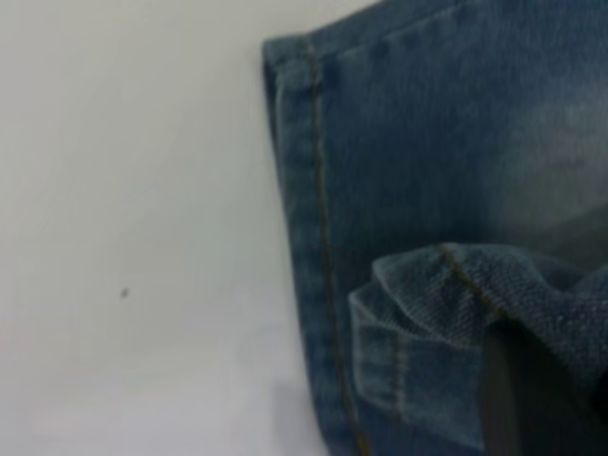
[request] farther from camera: the point at (528, 349) than the point at (13, 431)?
a) Yes
b) No
[reply] b)
[request] farther from camera: the point at (528, 346) than the point at (565, 409)?
a) Yes
b) No
[reply] a)
[request] Tell me the distance from the viewpoint to the point at (559, 414).
a) 9.2 cm
b) 19.8 cm
c) 4.2 cm
[reply] a)
[request] How far are the point at (528, 349) and the point at (561, 385) from each other? Give it in centimeters.
[reply] 1.3 cm.
[request] distance camera the point at (561, 385)
a) 10.1 cm
b) 14.4 cm
[reply] a)
[request] How far is the point at (577, 437) from where the picture was taken?
a) 8.5 cm
b) 5.7 cm
c) 2.6 cm
d) 3.8 cm
[reply] a)
[request] Not the pixel distance, the real one: how far is the point at (528, 346) from the point at (565, 409)? Give it in centimeters.
[reply] 2.2 cm.
